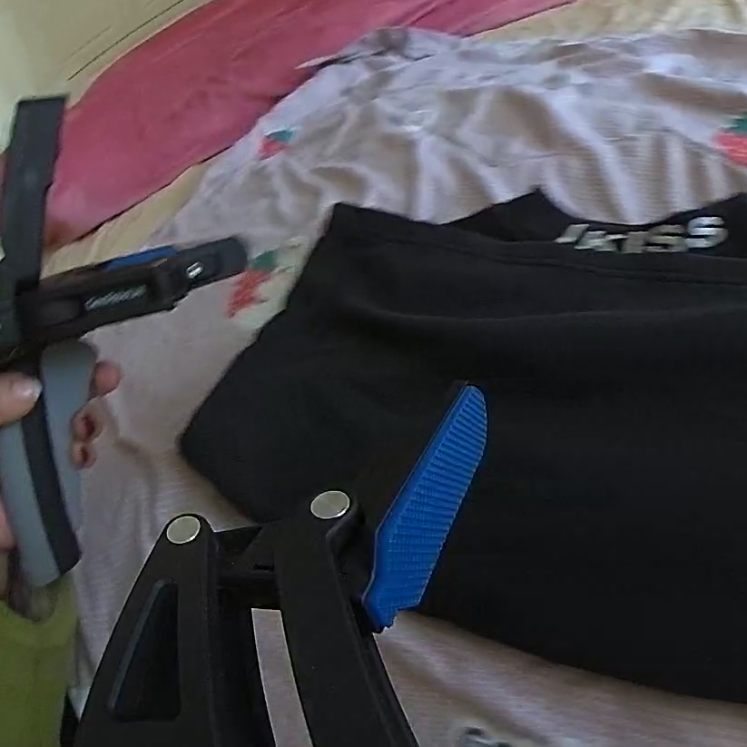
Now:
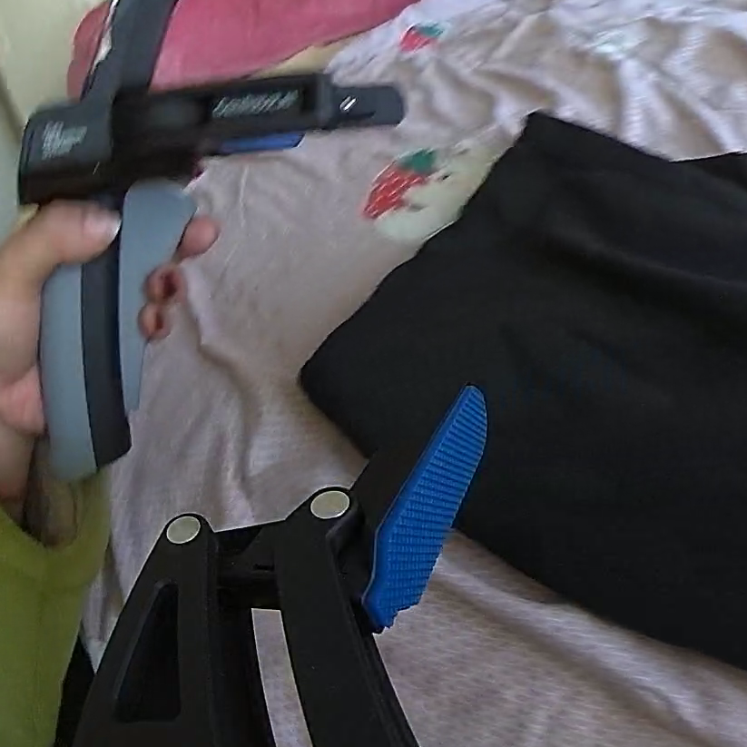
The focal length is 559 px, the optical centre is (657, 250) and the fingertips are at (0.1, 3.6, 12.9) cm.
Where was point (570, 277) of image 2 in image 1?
[351, 337]
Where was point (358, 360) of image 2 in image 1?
[213, 427]
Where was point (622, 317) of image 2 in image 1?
[384, 362]
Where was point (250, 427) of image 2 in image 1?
[155, 494]
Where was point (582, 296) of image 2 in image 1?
[358, 351]
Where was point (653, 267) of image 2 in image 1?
[406, 317]
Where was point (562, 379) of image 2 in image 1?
[343, 419]
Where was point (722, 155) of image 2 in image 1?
[487, 208]
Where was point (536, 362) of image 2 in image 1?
[326, 408]
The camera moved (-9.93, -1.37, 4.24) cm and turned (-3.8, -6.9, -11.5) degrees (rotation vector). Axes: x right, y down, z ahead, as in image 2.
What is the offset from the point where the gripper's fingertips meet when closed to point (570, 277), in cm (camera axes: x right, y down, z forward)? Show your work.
In image 1: (351, 337)
Lens distortion: too large to triangulate
Estimated depth ≈ 24.8 cm
Right of the camera = (x - centre x) · depth / focal length = (570 - 657) · 24.8 / 559 = -3.9 cm
Down from the camera = (y - centre y) · depth / focal length = (277 - 250) · 24.8 / 559 = 1.2 cm
From the fingertips = (right, down, depth) - fingertips = (-3.9, 1.2, 24.8) - (0.1, 3.6, 12.9) = (-4.0, -2.4, 11.9) cm
Is that point where the fingertips would close? no
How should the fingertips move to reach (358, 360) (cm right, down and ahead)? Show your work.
In image 1: (213, 427)
Lens distortion: too large to triangulate
Estimated depth ≈ 21.2 cm
Right of the camera ≈ -12.9 cm
Down from the camera ≈ 4.8 cm
From the fingertips = (right, down, depth) - fingertips = (-12.9, 4.8, 21.2) - (0.1, 3.6, 12.9) = (-13.0, 1.2, 8.3) cm
Is that point where the fingertips would close? no
